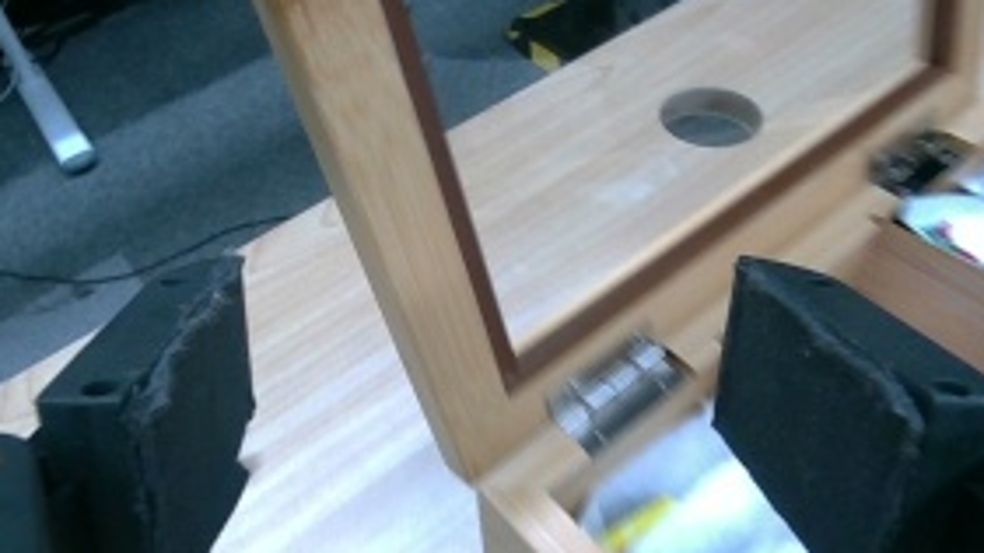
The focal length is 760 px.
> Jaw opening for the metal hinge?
0.7 inches
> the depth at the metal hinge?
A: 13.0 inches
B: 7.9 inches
B
